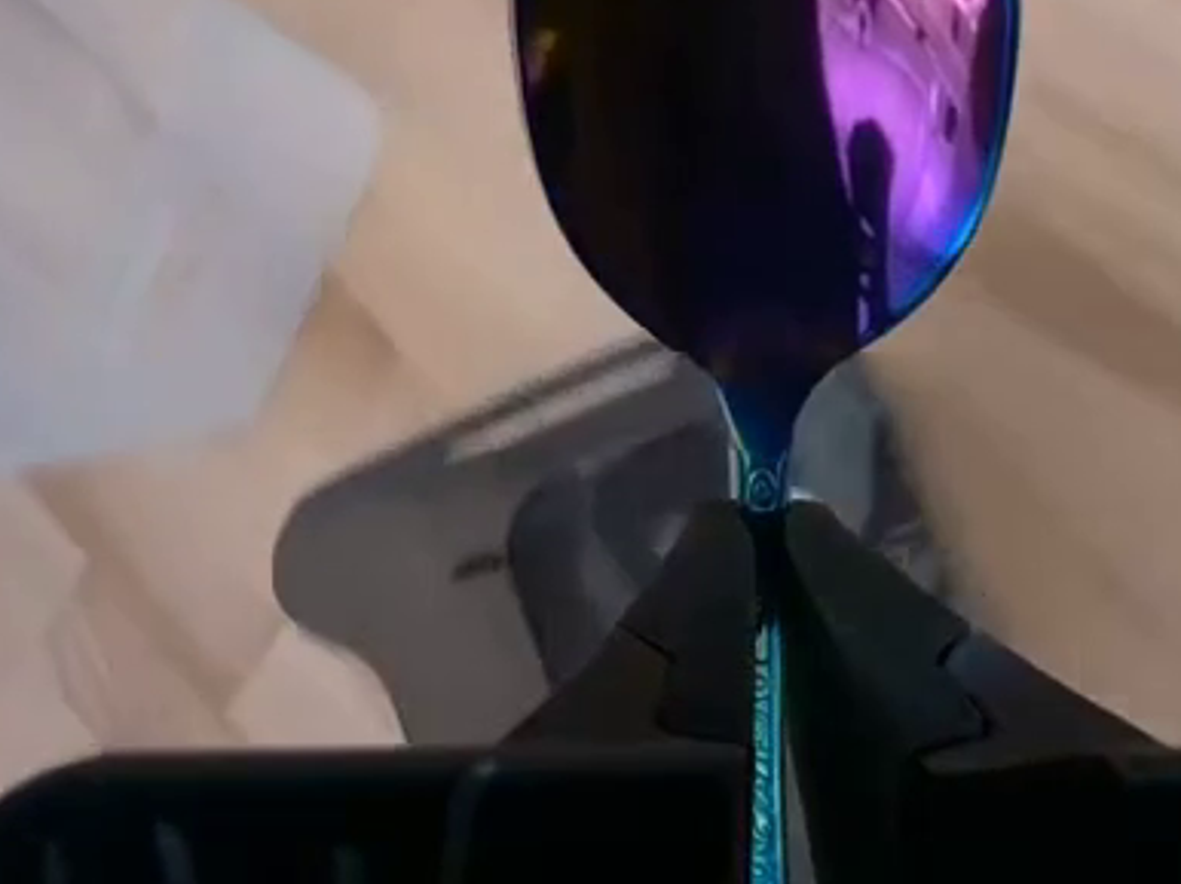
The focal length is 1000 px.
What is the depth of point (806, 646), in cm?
8.7
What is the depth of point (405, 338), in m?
0.307
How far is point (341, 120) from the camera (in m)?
0.318
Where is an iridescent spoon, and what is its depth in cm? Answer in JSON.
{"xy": [766, 16], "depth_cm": 9.5}
